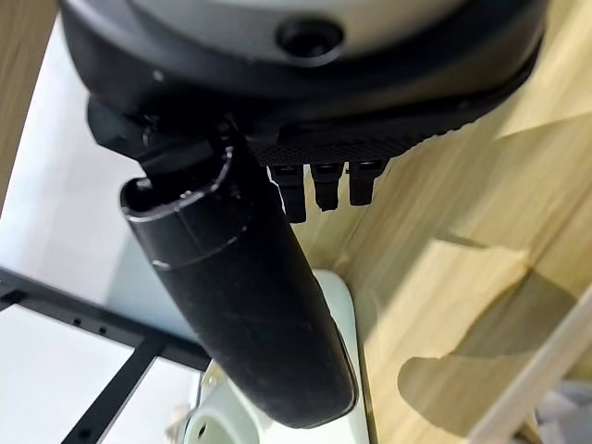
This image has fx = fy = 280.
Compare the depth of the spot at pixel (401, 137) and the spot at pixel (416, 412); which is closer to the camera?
the spot at pixel (401, 137)
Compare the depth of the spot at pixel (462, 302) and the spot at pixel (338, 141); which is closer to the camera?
the spot at pixel (338, 141)
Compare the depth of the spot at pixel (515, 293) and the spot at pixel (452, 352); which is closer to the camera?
the spot at pixel (515, 293)
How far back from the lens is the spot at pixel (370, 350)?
21.9 centimeters
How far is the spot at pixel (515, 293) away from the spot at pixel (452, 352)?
4.7 centimeters
